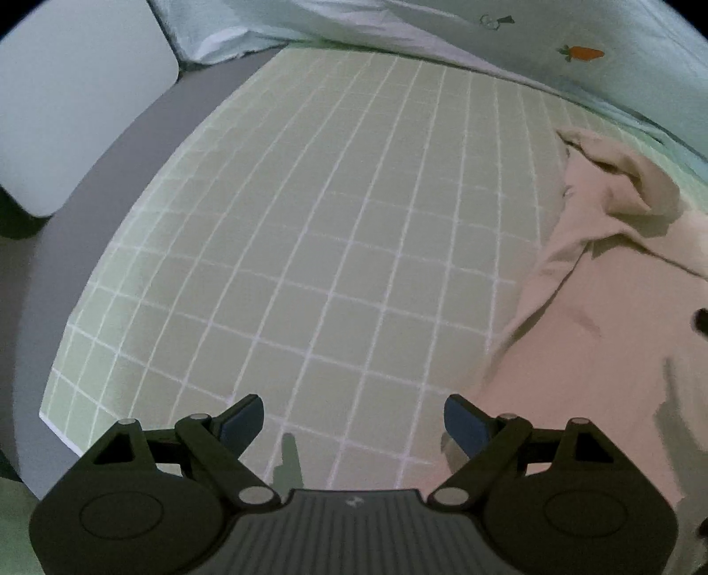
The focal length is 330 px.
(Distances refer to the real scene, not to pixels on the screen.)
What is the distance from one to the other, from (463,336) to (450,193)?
14.1 centimetres

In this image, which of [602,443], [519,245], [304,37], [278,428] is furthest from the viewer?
[304,37]

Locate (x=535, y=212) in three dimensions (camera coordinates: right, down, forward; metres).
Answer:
(0.168, -0.102, 0.270)

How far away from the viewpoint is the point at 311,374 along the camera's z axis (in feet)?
0.733

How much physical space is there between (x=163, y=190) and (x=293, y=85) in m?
0.241

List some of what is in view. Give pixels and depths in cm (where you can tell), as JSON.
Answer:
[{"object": "white pillow", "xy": [67, 111]}, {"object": "green grid-lined bed sheet", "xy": [310, 243], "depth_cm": 26.6}]

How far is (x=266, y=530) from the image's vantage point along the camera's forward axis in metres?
0.049

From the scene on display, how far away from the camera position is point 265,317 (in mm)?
241

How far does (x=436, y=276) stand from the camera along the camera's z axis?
250mm

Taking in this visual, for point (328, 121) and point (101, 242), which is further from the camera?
point (328, 121)

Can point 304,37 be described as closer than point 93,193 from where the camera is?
No

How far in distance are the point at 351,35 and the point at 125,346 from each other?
0.501 meters

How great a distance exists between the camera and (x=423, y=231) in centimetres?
26.8

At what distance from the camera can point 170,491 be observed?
0.055 metres

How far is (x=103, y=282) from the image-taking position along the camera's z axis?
10.17 inches

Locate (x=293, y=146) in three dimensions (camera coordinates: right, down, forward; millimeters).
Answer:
(-69, -189, 319)

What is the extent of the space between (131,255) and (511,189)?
0.381 m

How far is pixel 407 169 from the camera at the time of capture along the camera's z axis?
29.9cm
